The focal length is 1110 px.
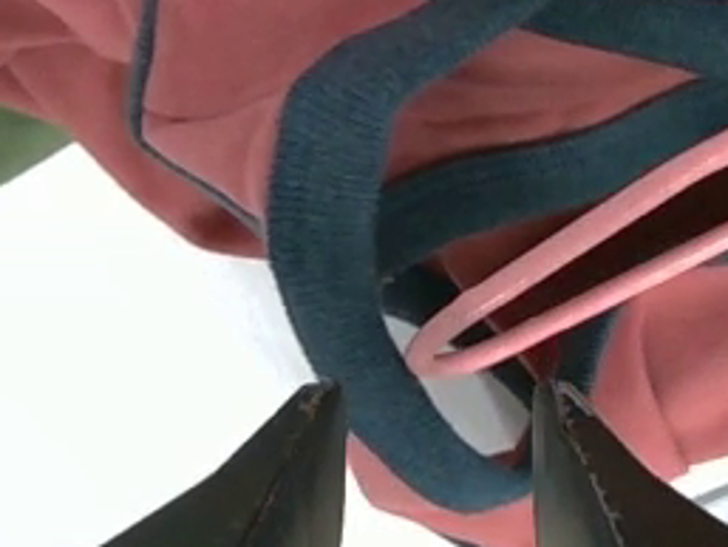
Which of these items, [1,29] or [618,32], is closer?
[618,32]

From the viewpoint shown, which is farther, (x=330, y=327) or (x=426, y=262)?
(x=426, y=262)

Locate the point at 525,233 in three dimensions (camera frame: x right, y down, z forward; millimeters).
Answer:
(33, -8, 224)

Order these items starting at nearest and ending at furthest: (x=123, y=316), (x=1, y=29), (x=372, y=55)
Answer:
(x=372, y=55) → (x=1, y=29) → (x=123, y=316)

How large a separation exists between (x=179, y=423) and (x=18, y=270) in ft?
0.190

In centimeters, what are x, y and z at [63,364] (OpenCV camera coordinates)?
(-7.9, 2.4, 29.6)

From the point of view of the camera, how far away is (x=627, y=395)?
0.793ft

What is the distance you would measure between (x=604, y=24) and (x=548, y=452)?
0.085m

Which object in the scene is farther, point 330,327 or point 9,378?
point 9,378

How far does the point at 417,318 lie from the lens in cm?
23.7

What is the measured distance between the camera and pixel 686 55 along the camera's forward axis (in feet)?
0.598

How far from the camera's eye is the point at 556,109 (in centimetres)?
19.9

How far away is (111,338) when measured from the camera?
0.293m

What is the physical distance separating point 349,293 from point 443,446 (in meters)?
0.031

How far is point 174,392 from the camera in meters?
0.298

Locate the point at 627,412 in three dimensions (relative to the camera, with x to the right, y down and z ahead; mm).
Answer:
(59, 31, 243)

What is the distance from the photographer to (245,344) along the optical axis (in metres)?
0.292

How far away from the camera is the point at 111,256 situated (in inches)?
11.24

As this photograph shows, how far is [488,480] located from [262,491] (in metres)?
0.085

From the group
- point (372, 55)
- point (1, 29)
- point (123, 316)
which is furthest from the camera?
point (123, 316)

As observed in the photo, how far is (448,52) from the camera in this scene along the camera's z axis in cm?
16.2

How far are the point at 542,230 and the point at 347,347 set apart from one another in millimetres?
69
